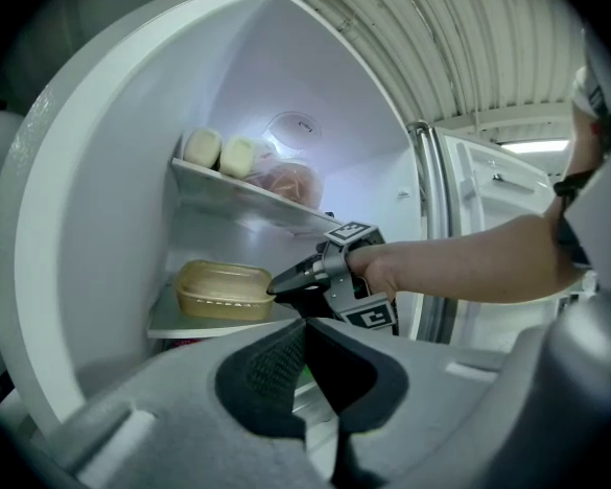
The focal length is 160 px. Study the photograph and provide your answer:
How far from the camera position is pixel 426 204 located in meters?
0.292

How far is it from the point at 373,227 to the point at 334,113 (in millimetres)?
257

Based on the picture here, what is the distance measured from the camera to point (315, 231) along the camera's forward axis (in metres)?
0.479

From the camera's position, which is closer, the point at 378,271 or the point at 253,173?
the point at 378,271

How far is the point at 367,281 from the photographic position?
0.178 m

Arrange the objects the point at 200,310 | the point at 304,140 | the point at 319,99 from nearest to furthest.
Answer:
the point at 200,310
the point at 319,99
the point at 304,140

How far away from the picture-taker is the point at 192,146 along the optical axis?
5.87 inches

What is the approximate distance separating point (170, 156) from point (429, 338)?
1.672 feet

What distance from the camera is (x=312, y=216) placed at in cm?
31.4

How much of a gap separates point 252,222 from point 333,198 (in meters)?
0.266

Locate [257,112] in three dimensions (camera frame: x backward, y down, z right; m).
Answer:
(-0.278, -0.290, -0.106)

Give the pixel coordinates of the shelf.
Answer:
(172, 319)

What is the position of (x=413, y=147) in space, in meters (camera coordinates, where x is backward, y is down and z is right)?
(-0.317, -0.247, 0.273)

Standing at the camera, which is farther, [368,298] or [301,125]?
[301,125]

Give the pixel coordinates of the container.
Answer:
(225, 289)

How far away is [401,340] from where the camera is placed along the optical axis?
7.0 cm

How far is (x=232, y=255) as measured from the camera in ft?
1.491

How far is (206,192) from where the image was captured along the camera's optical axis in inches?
9.42

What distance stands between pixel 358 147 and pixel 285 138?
190 millimetres
